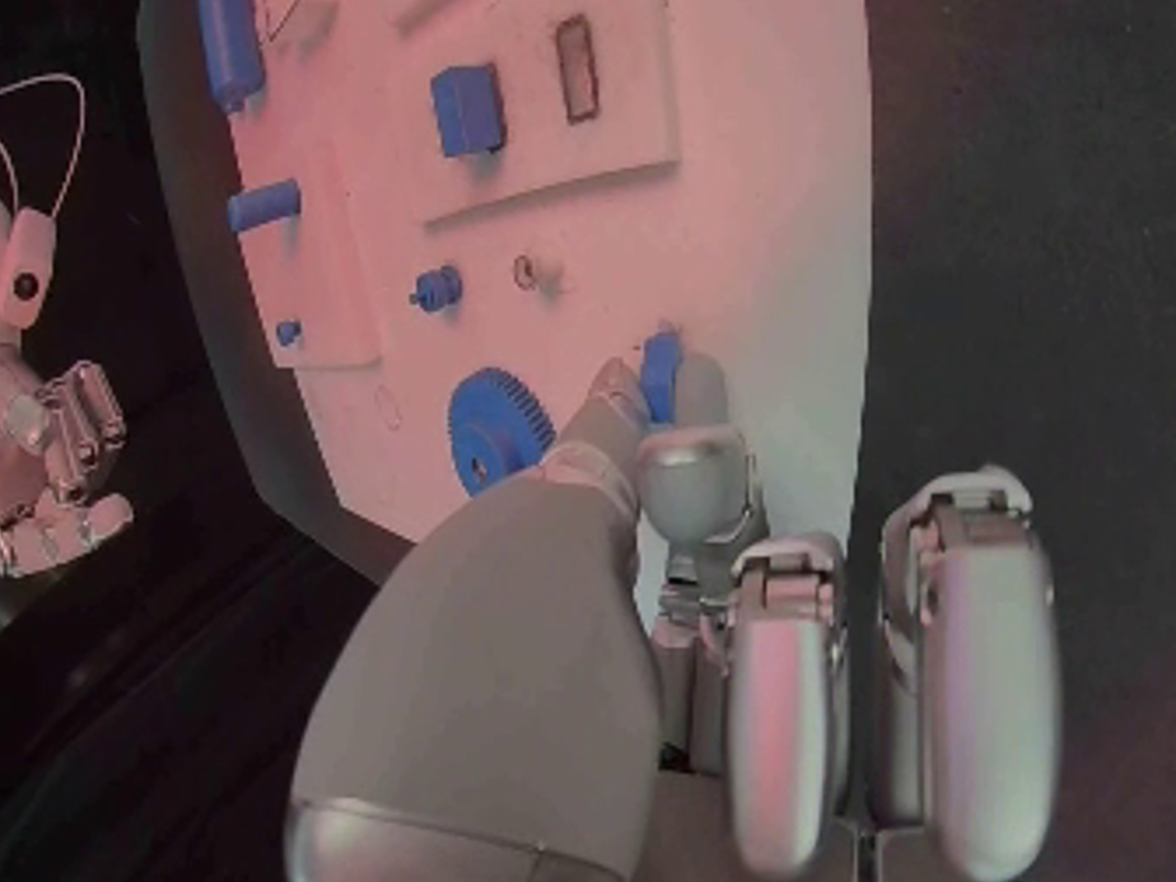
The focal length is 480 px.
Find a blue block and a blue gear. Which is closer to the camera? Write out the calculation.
Blue block: pixel (467, 96), depth ≈ 12.5 cm
Blue gear: pixel (495, 421), depth ≈ 19.6 cm
Depths: 12.5 < 19.6
Closer to the camera: blue block
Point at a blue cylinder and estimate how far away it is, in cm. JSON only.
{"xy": [281, 201], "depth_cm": 20.0}
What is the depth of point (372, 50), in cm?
15.9
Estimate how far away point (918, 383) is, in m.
0.116
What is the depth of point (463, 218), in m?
0.175
